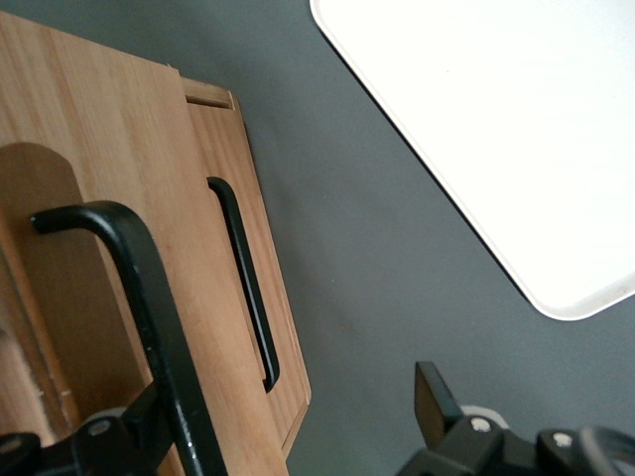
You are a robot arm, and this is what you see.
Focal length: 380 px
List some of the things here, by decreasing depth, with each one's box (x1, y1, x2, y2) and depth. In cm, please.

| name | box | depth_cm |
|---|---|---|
| white tray | [312, 0, 635, 320] | 31.8 |
| wooden drawer cabinet | [0, 14, 310, 475] | 15.8 |

